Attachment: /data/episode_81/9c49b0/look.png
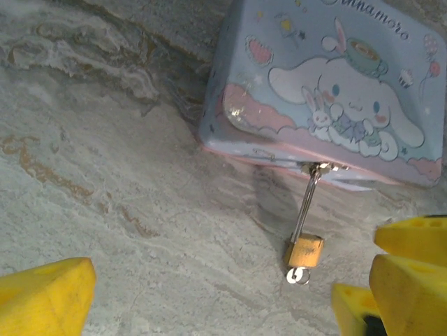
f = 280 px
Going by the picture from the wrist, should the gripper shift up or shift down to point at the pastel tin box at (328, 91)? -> Shift up, then it points at the pastel tin box at (328, 91).
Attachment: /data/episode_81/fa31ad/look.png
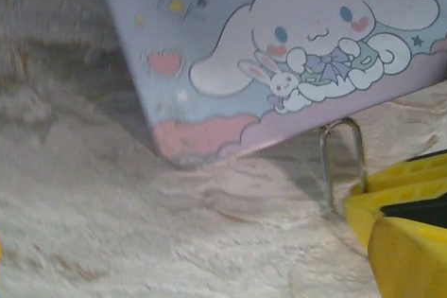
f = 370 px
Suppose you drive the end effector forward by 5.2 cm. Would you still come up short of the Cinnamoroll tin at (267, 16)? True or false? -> True.
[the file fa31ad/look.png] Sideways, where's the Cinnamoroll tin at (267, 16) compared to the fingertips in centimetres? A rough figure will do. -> About 4 cm to the right.
